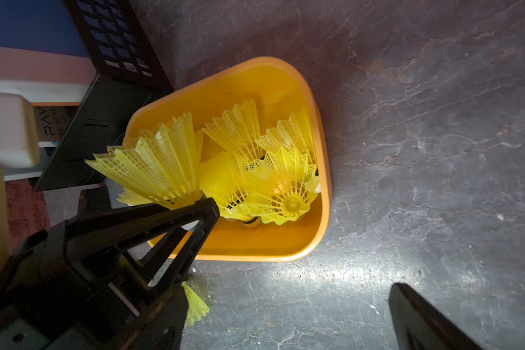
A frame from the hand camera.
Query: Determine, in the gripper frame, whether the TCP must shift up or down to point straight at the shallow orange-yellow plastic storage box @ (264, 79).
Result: For pointing at the shallow orange-yellow plastic storage box @ (264, 79), the required vertical shift in the tool frame is up.
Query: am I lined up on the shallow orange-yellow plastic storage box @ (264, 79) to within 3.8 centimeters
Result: No
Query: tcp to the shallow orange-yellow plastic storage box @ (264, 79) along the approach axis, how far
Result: The forward offset of the shallow orange-yellow plastic storage box @ (264, 79) from the gripper's fingertips along the tool axis is 15.0 centimeters.
